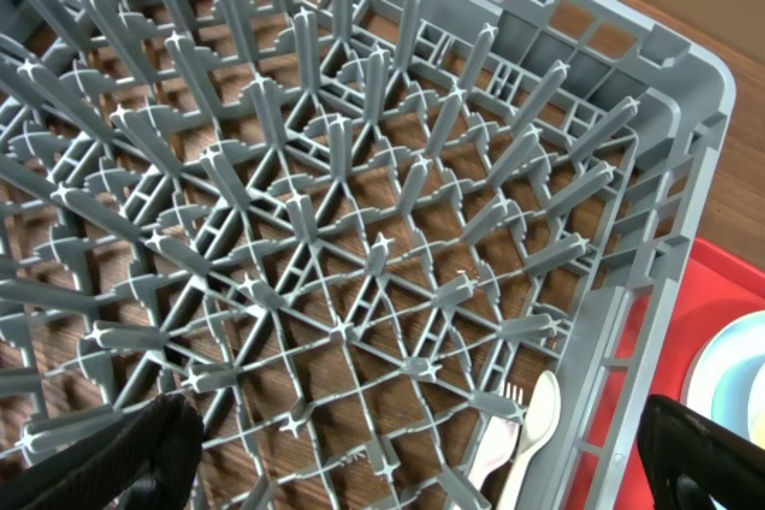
the white fork at (502, 431) left-right offset relative to the gripper:
5.5 cm right
the white fork at (502, 431) vertical misalignment, end effector frame:
16.9 cm down
the white fork at (502, 431) forward offset from the fingertips along the tool axis:
15.5 cm
